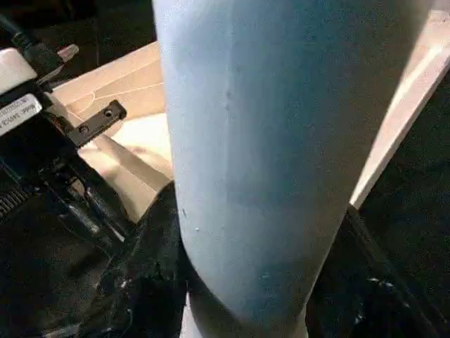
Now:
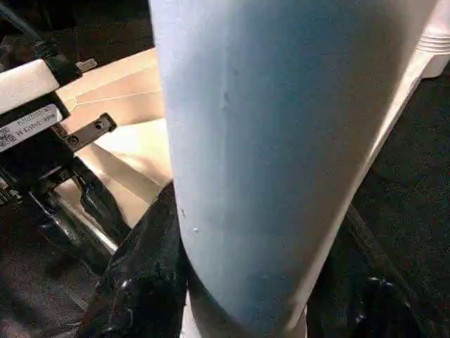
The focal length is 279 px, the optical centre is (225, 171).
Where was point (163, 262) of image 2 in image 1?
on the gripper
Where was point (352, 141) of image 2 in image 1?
on the gripper
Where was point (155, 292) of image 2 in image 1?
on the gripper
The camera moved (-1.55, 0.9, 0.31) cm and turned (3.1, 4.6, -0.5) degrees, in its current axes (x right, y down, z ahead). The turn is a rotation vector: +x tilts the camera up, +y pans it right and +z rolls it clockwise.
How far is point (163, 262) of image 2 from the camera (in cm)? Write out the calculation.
In image 1: it moves with the camera, so can't triangulate
Estimated depth ≈ 6.2 cm
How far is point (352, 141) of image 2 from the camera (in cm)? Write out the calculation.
In image 1: it moves with the camera, so can't triangulate
Estimated depth ≈ 4.7 cm
